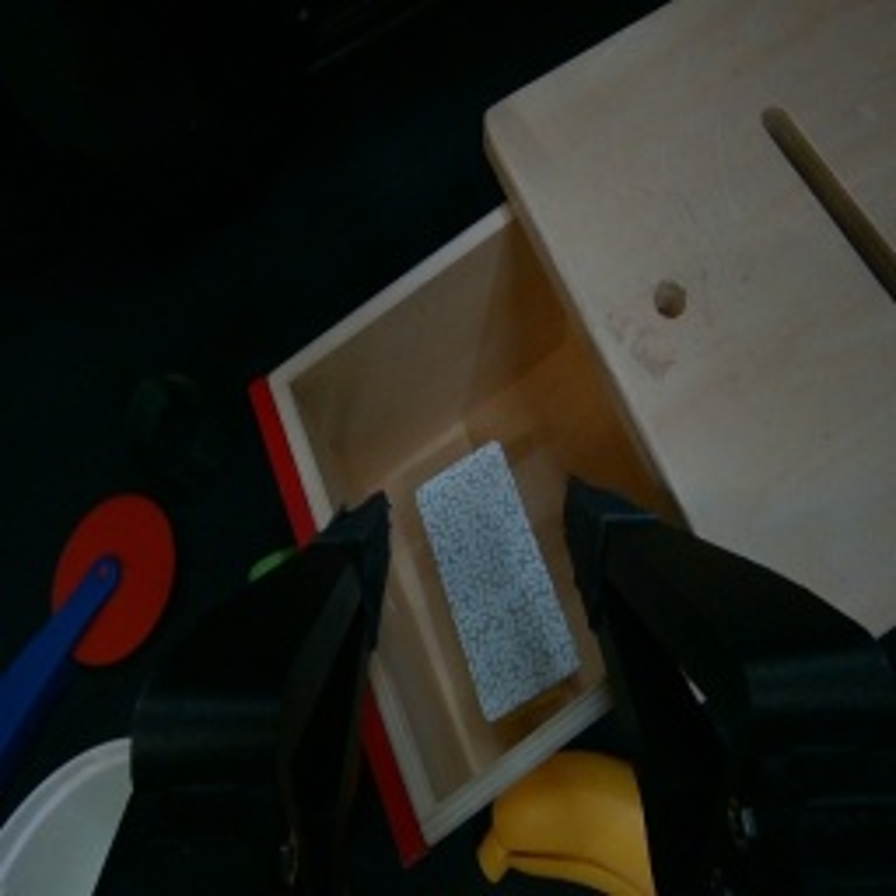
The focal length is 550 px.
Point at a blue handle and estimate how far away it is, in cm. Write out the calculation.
Location: (54, 649)
Endpoints: (18, 651), (60, 675)
Apparent span = √((60 - 18)² + (675 - 651)²) = 48 px
True span ≈ 2.0 cm
Distance = focal length · true span / apparent span = 550 · 2.0 / 48 = 22.9 cm
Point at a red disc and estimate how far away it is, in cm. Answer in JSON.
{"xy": [124, 565], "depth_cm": 25.2}
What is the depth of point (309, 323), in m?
0.284
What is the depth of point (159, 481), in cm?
26.7
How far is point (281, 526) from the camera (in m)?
0.254
